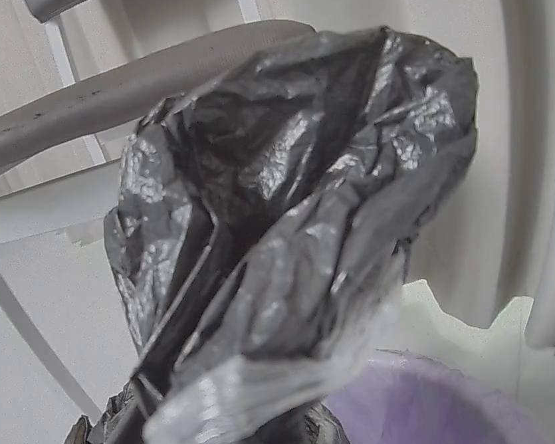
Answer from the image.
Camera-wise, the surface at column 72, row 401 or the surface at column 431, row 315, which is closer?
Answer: The surface at column 72, row 401, by the look of it.
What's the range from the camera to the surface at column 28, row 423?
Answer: Maybe 44.5 centimetres.
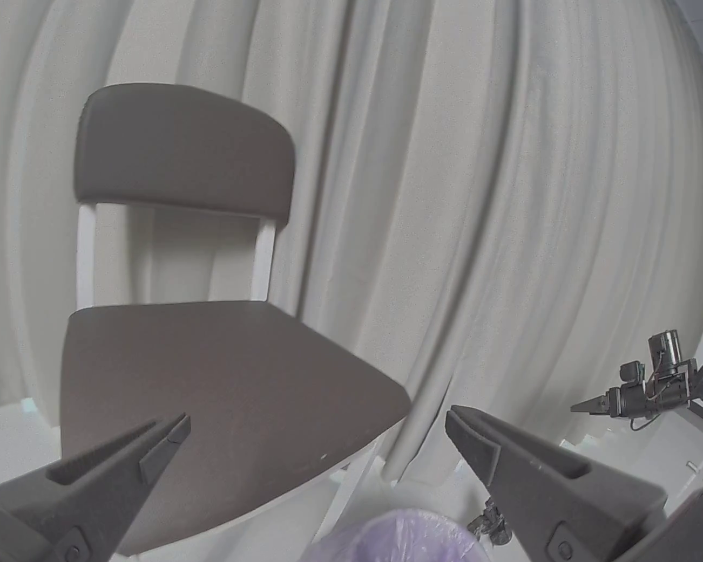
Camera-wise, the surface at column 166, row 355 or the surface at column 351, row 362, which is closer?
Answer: The surface at column 166, row 355, by the look of it.
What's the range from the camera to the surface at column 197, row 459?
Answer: Maybe 16.8 centimetres.
